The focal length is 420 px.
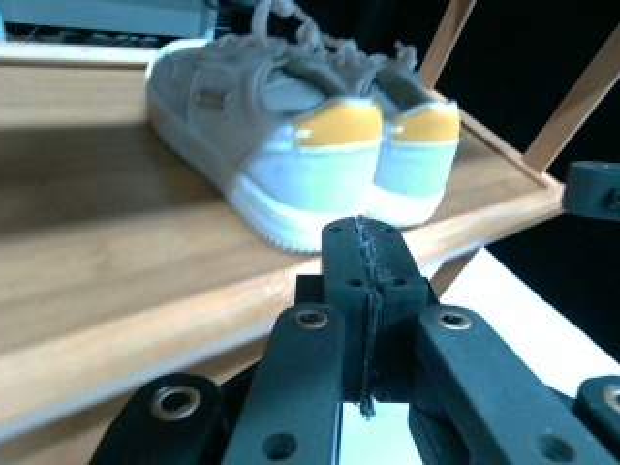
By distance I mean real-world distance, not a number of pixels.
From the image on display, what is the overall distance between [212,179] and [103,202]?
50mm

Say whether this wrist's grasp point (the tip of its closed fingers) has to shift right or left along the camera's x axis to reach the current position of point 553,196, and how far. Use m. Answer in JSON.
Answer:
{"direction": "right", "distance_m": 0.171}

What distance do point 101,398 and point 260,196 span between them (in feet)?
0.32

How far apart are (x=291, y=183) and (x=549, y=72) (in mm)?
1140

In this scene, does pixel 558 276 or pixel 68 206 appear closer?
pixel 68 206

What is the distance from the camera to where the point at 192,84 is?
0.20 metres

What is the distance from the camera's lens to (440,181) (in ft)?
0.72

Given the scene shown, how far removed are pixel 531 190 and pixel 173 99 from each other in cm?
26.1

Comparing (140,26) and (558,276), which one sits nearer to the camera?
(558,276)

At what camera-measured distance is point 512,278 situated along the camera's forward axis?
0.55 metres

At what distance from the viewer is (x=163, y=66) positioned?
210mm

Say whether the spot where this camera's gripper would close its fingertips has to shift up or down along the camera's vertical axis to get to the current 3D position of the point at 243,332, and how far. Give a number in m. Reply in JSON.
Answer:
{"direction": "down", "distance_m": 0.030}

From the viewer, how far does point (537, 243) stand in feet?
3.67

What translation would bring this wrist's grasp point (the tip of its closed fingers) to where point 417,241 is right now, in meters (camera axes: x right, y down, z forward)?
(0.044, -0.002, 0.110)

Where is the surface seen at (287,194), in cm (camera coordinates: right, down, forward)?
(-0.9, -1.6, 18.0)

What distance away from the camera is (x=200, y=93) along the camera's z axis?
192mm

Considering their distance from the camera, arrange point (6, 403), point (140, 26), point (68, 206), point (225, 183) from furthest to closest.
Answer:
1. point (140, 26)
2. point (225, 183)
3. point (68, 206)
4. point (6, 403)

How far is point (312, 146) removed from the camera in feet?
0.55

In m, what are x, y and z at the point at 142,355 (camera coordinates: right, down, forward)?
(-0.054, 0.040, 0.136)

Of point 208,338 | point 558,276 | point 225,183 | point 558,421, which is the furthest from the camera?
point 558,276

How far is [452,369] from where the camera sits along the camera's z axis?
2.36 inches

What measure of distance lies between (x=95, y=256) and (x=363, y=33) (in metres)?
1.59

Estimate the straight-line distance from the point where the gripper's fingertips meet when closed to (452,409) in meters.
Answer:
0.06

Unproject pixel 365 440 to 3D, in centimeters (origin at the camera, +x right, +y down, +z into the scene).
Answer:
(4.4, 16.6, 33.3)

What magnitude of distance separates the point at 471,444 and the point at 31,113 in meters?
0.24

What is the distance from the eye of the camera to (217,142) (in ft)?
0.62

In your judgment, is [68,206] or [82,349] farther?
[68,206]
